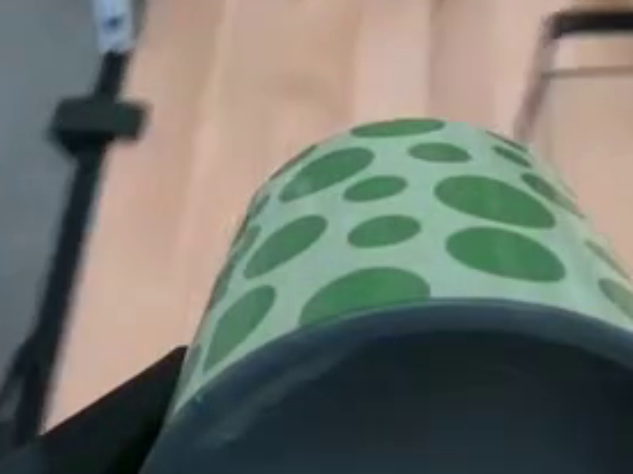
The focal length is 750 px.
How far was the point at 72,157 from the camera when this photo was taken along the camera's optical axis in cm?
48.6

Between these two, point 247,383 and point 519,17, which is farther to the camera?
point 519,17

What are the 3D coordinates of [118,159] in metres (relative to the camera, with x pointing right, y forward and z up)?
(-0.122, 0.470, 0.048)

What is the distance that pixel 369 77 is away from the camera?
477 mm

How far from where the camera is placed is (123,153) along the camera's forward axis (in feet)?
1.55

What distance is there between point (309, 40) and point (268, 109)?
59mm

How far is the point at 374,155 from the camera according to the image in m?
0.10

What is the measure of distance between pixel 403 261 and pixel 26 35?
1758mm

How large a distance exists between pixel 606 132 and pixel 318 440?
0.750 feet

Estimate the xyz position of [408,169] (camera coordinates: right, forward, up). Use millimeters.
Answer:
(12, 93, 8)

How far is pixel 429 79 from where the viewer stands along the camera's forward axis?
471mm

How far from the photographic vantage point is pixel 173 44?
504 millimetres

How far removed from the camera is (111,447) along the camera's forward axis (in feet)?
0.24

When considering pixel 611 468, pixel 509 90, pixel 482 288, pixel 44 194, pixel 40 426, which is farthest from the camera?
pixel 44 194

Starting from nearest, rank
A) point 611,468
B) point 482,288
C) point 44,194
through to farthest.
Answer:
point 482,288 < point 611,468 < point 44,194

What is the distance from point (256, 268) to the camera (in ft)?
0.28

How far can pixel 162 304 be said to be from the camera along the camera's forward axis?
42.6 centimetres

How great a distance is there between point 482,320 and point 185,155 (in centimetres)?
41.7

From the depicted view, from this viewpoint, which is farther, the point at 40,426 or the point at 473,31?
the point at 473,31

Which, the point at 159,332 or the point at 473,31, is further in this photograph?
the point at 473,31

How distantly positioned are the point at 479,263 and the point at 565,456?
0.106 feet

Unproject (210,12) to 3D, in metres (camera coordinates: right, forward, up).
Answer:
(-0.071, 0.512, 0.152)
